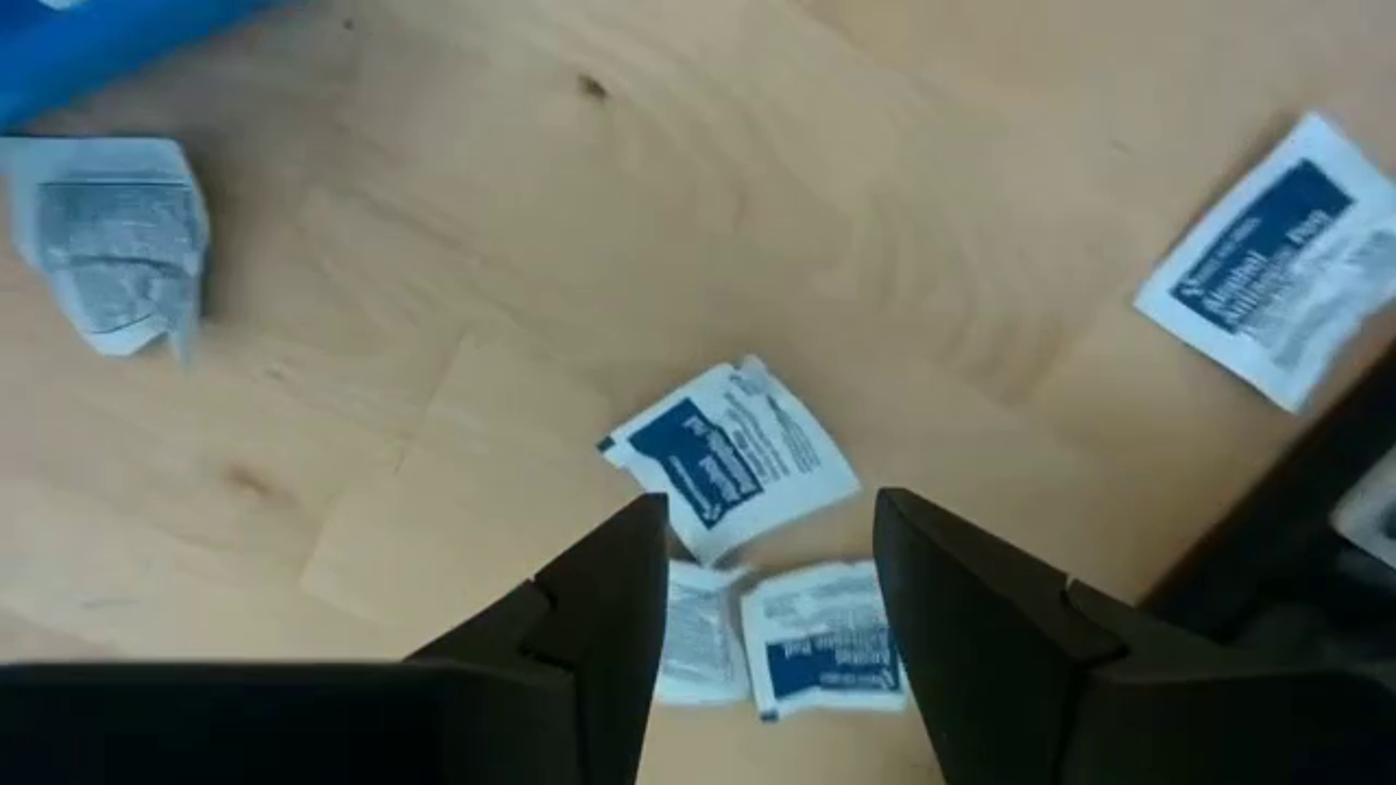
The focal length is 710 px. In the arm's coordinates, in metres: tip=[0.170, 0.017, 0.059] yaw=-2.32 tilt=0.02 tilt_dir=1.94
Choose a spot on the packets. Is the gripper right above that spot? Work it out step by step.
Packets: at (725, 456)
Spot straight below the gripper: (747, 380)
Offset right in the image ~ -0.005 m
Offset up in the image ~ -0.020 m
Image right, in the arm's axes = (cos(yaw), sin(yaw)) = (cos(-2.32), sin(-2.32)) = (-0.681, -0.732)
Image up, in the arm's axes = (-sin(yaw), cos(yaw)) = (0.732, -0.681)
Move = offset right * image right + offset up * image up = -0.005 * (-0.681, -0.732) + (-0.020) * (0.732, -0.681) = (-0.011, 0.017) m
Goal = tip + move = (0.170, 0.017) + (-0.011, 0.017) = (0.159, 0.034) m
Distance to move = sqrt((-0.011)**2 + 0.017**2) = 0.02025 m
Lined up (within 0.02 m)? 0.02025 >= 0.02, so no
